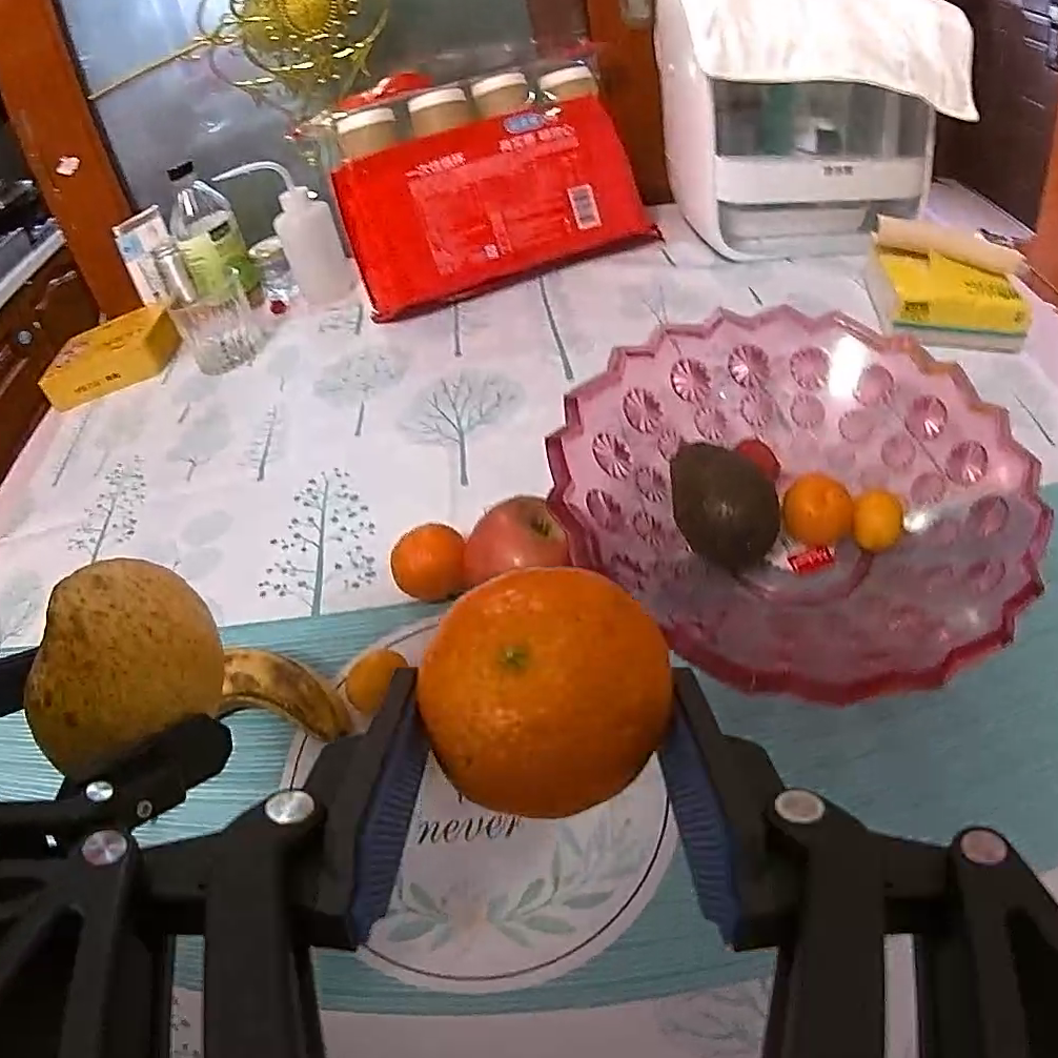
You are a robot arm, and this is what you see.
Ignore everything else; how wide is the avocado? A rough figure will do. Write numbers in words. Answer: Fifty-six millimetres.
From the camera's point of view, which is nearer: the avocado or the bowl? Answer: The bowl.
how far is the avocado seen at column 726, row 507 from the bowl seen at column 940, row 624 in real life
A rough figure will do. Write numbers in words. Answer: One hundred twenty-five millimetres.
